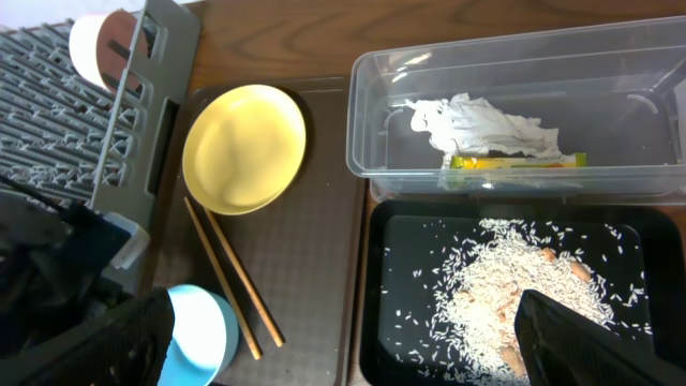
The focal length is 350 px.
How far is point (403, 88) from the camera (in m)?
0.403
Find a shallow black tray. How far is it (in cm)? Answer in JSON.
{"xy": [399, 234], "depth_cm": 39.5}
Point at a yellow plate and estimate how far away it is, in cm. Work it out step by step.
Location: (243, 149)
Edge pixels: (195, 198), (293, 100)
Apparent span = √((293 − 195)² + (198 − 100)²) = 139 px
Physical span ≈ 18.7 cm
Depth = focal length × physical span / apparent span = 350 × 18.7 / 139 = 47.1 cm
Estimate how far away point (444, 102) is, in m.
0.399
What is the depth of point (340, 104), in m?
0.462
